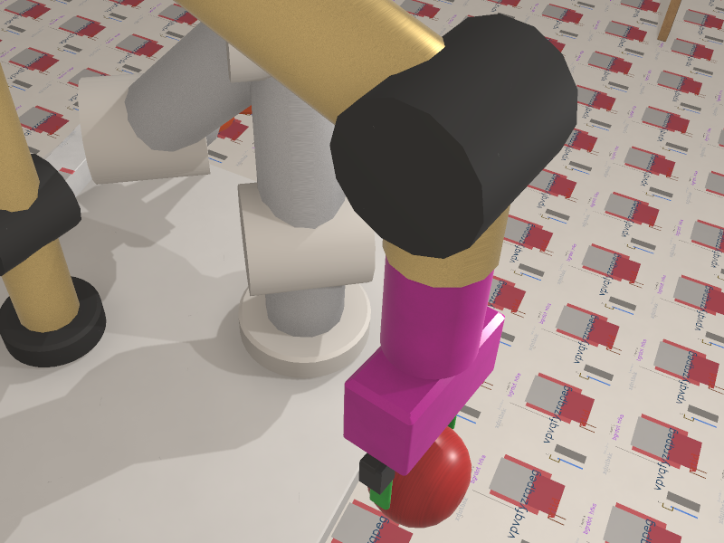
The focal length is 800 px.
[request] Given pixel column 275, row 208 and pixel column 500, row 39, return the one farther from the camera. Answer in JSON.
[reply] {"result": "pixel column 275, row 208"}
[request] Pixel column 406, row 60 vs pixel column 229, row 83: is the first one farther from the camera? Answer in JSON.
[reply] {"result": false}
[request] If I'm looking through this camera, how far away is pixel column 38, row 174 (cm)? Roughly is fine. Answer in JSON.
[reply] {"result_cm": 73}
